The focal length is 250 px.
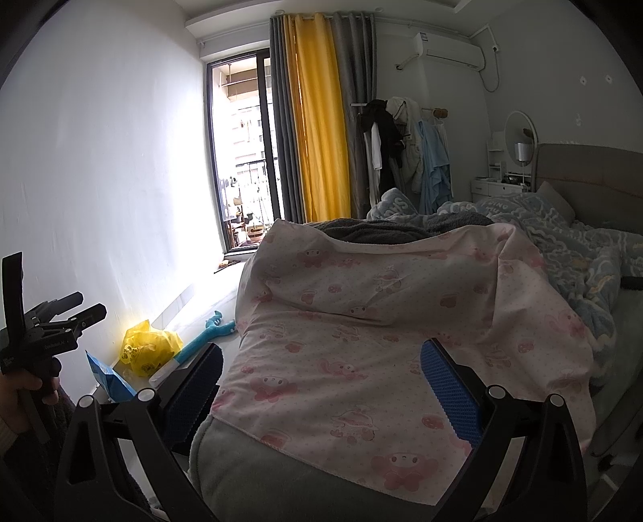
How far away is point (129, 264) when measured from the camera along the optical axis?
106.8 centimetres

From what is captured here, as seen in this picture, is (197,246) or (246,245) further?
(246,245)

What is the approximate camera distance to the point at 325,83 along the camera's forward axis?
172.4cm

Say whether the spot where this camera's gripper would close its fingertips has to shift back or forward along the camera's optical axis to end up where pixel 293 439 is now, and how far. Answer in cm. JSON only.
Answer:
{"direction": "forward", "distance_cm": 10.3}

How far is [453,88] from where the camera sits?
5.771 ft

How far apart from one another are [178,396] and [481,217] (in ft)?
1.86

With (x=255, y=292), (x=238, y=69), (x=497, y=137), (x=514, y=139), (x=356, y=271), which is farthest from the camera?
(x=238, y=69)

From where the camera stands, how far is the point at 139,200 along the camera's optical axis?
1.15 m

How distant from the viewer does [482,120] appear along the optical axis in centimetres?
185.5

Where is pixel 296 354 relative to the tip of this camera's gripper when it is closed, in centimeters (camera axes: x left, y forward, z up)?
(4.1, 25.5, -9.9)

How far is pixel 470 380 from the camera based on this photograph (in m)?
0.07

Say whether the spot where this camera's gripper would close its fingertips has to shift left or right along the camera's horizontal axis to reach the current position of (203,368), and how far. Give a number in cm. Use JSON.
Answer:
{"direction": "left", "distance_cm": 5.0}

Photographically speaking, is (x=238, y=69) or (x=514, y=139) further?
(x=238, y=69)

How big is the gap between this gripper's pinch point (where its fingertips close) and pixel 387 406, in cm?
20.7

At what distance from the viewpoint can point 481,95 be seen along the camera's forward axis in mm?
1748

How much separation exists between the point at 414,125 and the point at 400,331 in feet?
6.60

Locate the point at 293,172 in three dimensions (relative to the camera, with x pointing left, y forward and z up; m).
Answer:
(0.231, 1.989, 0.840)

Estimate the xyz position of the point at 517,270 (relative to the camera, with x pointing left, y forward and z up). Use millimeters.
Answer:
(-311, 302, 1)

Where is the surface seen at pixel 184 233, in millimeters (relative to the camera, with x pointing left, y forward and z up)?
(1068, 1715, 293)

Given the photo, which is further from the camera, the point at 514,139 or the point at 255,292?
the point at 514,139

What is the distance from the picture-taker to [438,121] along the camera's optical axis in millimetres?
1784

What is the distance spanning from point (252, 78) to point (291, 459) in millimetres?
3850

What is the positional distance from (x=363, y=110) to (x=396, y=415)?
215.0cm

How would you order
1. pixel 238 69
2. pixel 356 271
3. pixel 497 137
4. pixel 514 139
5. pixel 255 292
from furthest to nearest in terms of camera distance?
pixel 238 69, pixel 497 137, pixel 514 139, pixel 255 292, pixel 356 271

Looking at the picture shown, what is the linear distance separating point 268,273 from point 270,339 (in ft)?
0.62

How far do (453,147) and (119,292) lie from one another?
2900mm

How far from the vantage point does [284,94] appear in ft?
5.65
